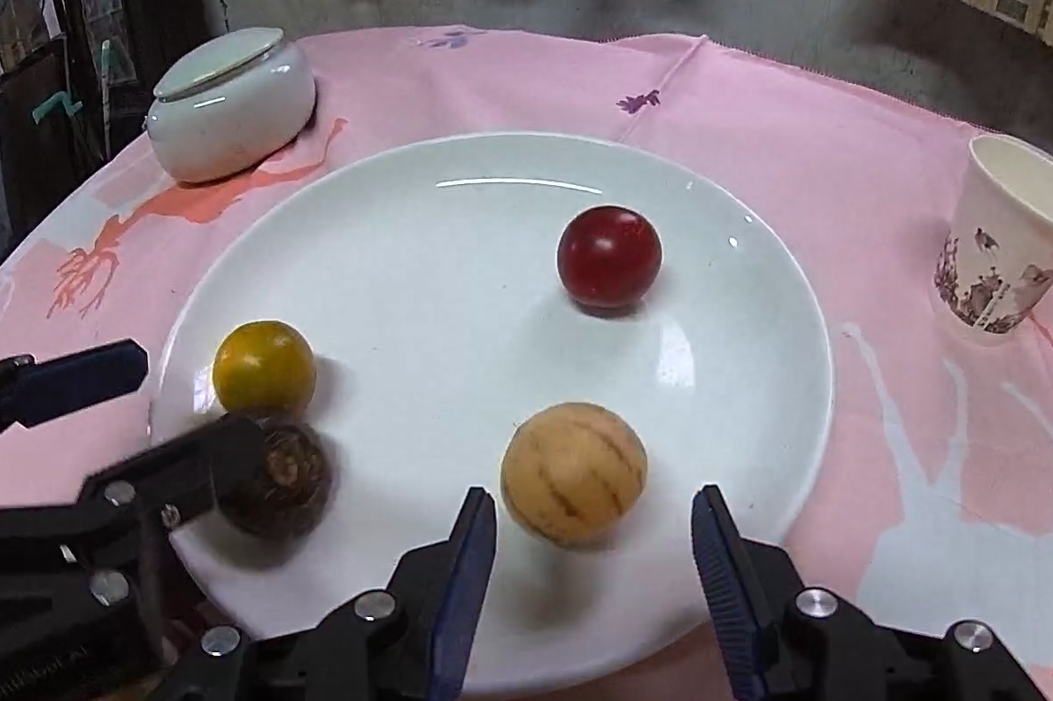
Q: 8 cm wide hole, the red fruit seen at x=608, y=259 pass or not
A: Yes.
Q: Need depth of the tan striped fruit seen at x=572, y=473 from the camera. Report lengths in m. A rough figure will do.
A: Around 0.13 m.
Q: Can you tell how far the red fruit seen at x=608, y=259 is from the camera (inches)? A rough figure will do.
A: Around 8 in.
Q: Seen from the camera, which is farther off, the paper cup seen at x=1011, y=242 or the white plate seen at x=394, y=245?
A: The white plate.
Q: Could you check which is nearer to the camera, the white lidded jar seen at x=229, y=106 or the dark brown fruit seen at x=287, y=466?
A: The dark brown fruit.
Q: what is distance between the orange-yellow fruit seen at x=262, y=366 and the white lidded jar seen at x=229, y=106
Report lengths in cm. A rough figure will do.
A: Around 24 cm.
